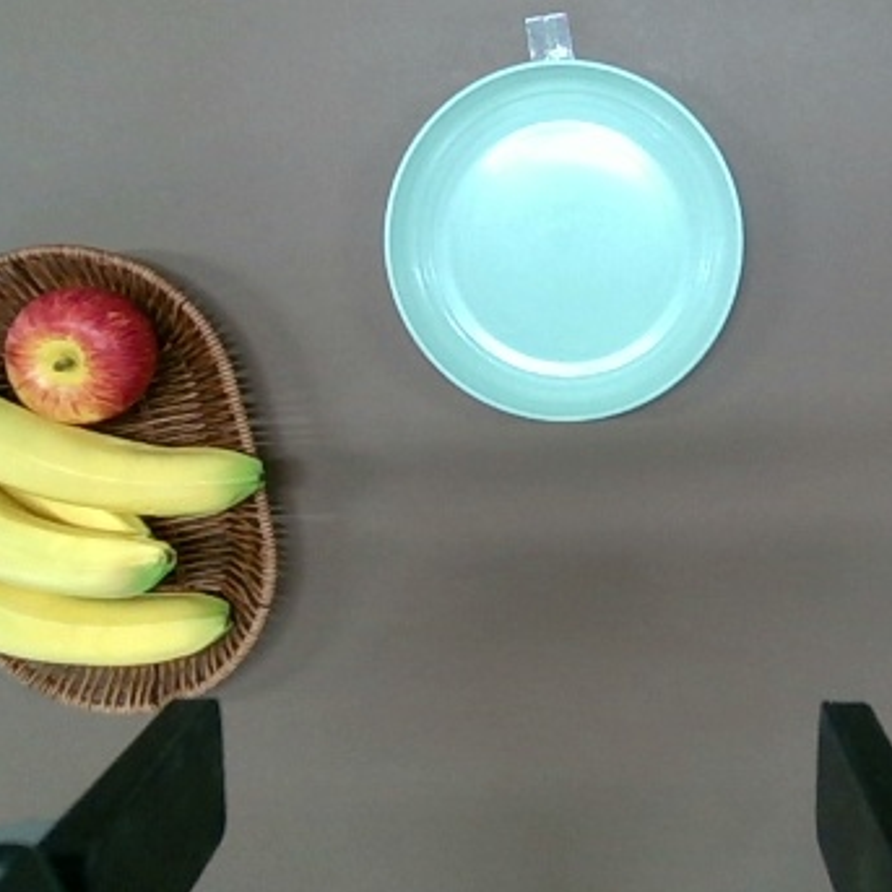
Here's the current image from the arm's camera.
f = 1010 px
Does the mint-green plate @ (565, 214) need a smaller clear spot on the shelf than the red apple before the robot sets it down?
=> no
Which of the mint-green plate @ (565, 214) or the red apple would be the wrong answer to 'which is smaller in real life?'
=> the mint-green plate
